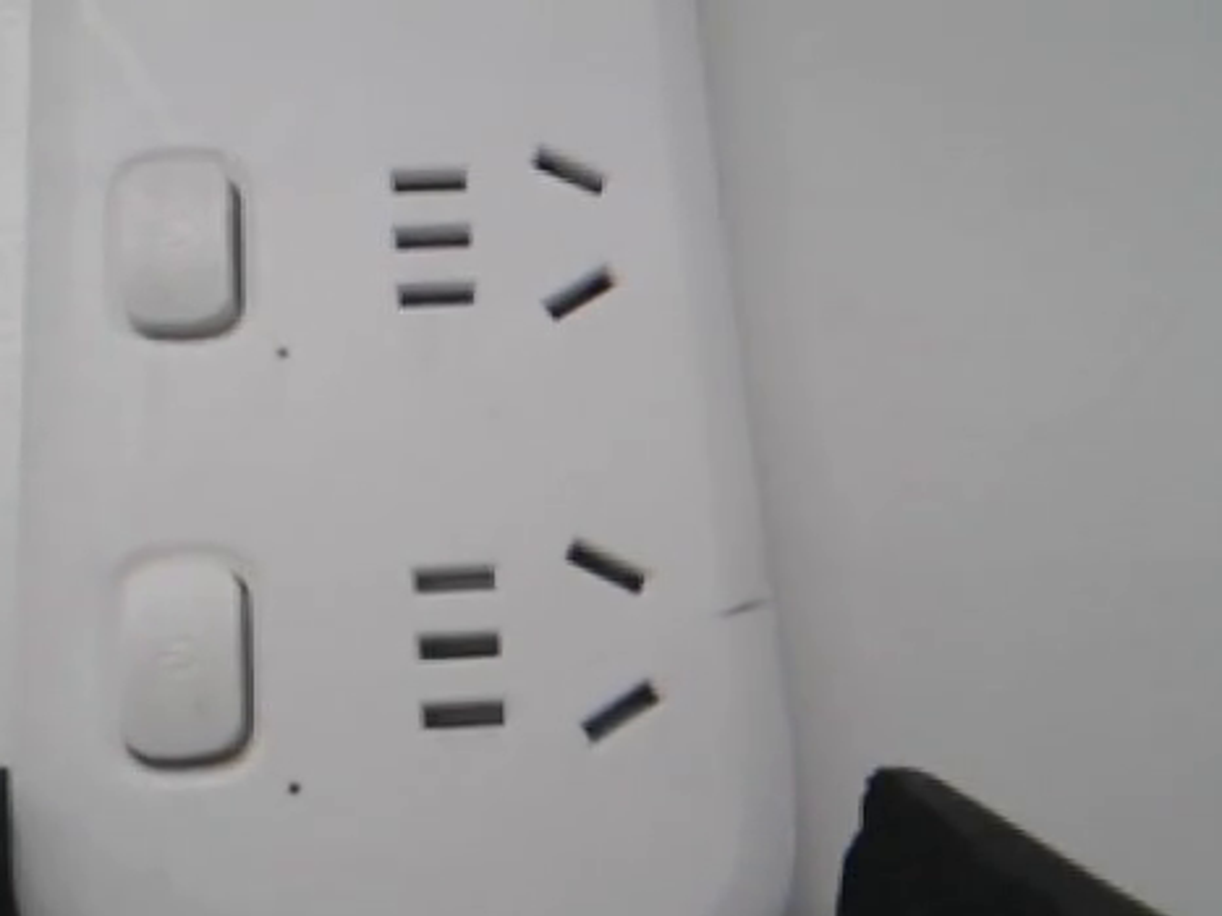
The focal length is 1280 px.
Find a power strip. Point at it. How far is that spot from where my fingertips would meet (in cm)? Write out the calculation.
Where the fingertips would meet: pixel (452, 913), depth ≈ 12.0 cm
Power strip: pixel (401, 734), depth ≈ 11.2 cm
Ahead = object depth - fingertip depth = 11.2 - 12.0 = -0.8 cm
Right of the fingertips ≈ -0.5 cm
Down from the fingertips ≈ -1.8 cm
Total distance = √(ahead² + right² + down²) = √((-0.8)² + (-0.5)² + (-1.8)²) = 2.0 cm
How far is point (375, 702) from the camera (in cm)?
11.3
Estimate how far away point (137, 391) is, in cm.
12.2
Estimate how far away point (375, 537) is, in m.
0.118
